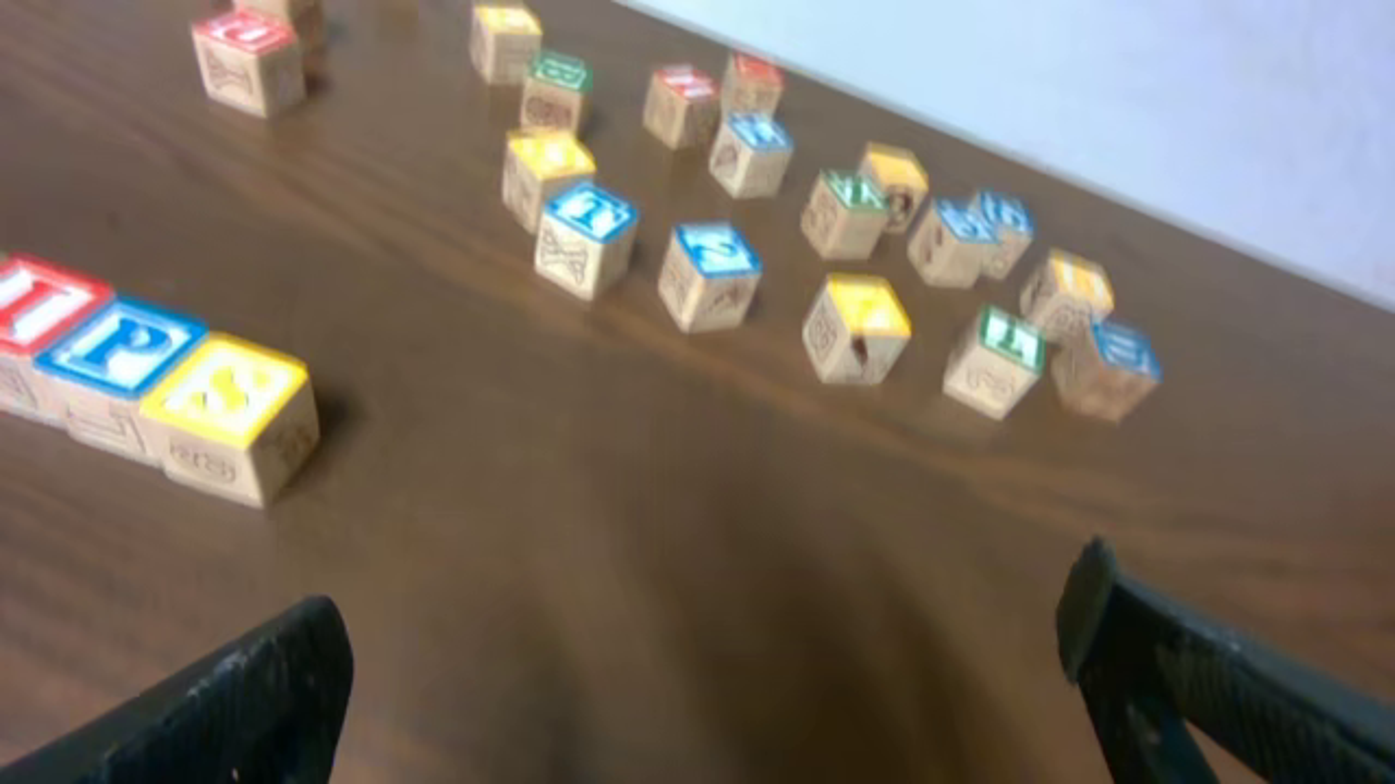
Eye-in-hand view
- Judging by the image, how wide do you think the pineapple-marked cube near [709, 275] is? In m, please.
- roughly 0.042 m
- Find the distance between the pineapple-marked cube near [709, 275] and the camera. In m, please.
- About 0.275 m.
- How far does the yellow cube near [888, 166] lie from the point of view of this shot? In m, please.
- Depth: 0.384 m.
